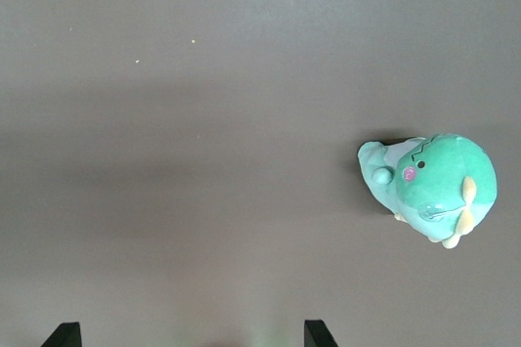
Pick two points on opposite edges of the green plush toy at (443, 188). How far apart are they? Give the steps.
True size ≈ 13.9 cm
Edge pixels: (398, 143), (478, 223)
Size in pixels = √((478 - 398)² + (223 - 143)²) = 113 px
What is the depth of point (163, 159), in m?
0.583
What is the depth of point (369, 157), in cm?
52.5
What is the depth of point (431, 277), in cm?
64.9
